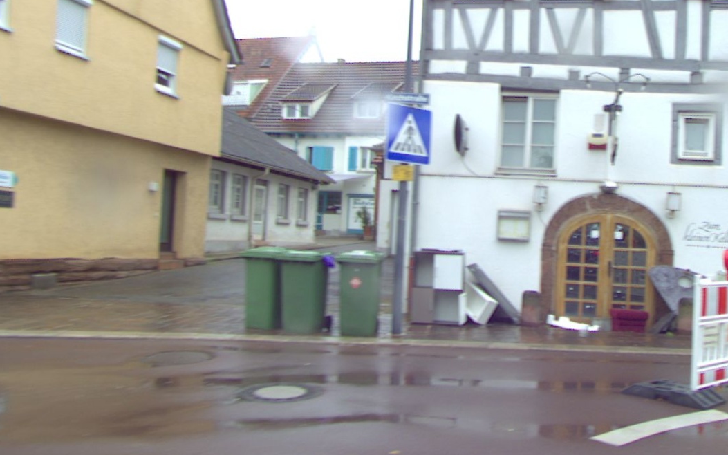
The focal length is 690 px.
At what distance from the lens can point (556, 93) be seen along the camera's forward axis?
10.9 m

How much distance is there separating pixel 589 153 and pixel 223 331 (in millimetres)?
6107

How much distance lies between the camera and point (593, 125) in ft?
34.9

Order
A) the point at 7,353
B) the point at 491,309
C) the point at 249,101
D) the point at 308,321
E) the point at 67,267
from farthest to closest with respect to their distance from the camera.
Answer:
the point at 249,101 → the point at 67,267 → the point at 491,309 → the point at 308,321 → the point at 7,353

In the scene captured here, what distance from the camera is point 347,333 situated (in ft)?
29.3

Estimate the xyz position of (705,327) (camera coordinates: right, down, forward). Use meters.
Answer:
(3.04, 0.86, 5.78)

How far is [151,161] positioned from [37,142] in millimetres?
3323

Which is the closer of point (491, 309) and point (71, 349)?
point (71, 349)

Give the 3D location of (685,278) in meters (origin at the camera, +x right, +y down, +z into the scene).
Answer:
(5.04, 0.77, 10.23)

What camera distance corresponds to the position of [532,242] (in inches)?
428

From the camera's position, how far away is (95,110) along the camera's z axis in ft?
49.7

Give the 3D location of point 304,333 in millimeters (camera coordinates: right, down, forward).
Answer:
(-741, 1312, 9031)

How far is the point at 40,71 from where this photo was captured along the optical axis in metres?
13.7

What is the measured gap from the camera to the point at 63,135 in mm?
14821

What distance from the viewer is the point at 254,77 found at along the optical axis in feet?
152

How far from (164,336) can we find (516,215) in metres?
5.53

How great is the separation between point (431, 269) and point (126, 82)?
9061 mm

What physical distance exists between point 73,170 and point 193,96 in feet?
13.8

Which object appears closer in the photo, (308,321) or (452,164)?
(308,321)

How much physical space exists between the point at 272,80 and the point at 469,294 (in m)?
37.7

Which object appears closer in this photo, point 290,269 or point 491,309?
point 290,269

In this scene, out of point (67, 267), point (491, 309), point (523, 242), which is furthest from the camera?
point (67, 267)

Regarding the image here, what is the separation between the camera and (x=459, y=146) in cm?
1056
